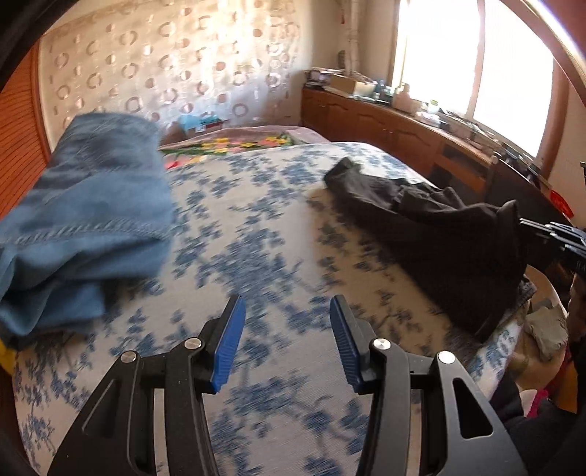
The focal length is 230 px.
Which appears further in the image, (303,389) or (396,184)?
(396,184)

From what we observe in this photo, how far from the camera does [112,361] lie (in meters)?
0.12

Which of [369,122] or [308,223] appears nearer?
[308,223]

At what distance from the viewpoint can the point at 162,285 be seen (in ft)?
0.56

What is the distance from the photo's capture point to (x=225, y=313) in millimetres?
96

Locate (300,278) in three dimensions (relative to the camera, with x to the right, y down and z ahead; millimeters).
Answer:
(11, 27, 189)

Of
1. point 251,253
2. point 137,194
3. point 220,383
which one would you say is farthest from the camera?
point 251,253

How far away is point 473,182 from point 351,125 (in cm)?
102.9

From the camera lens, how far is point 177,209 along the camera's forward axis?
0.24m

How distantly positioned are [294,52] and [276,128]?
1.07 metres

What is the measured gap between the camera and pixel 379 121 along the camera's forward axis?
1.31 m

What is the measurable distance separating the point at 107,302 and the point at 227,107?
2.03 metres

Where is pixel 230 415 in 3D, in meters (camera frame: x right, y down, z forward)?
(-0.036, 0.105, 0.107)

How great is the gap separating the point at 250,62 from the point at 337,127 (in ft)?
3.21

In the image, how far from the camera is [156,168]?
20.1 cm

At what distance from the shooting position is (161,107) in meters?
1.40

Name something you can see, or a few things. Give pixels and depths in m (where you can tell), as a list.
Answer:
- blue jeans (92, 205)
- bed (256, 227): 0.231 m
- wooden cabinet (385, 125): 1.282 m

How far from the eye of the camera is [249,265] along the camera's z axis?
19.5cm
